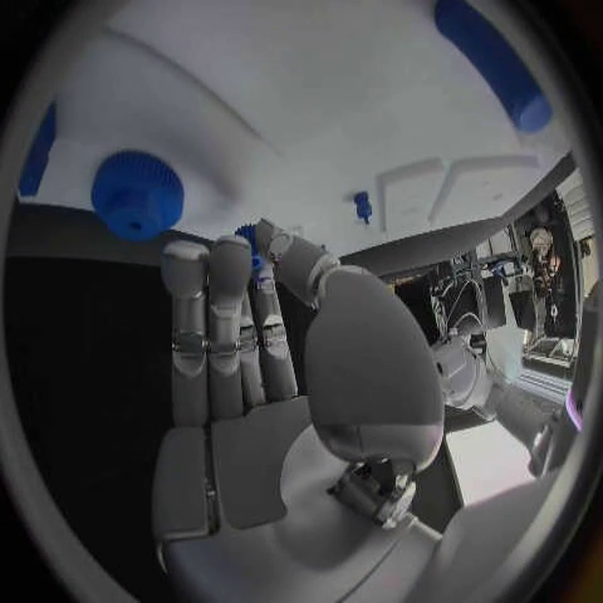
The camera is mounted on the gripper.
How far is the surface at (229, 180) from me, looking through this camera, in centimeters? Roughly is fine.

9

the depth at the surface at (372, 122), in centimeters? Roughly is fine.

6

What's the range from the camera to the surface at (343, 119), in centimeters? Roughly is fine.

6

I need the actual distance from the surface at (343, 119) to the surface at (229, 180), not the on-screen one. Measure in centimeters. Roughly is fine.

7

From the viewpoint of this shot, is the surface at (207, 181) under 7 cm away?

No.

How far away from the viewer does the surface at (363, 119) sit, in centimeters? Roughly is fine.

6

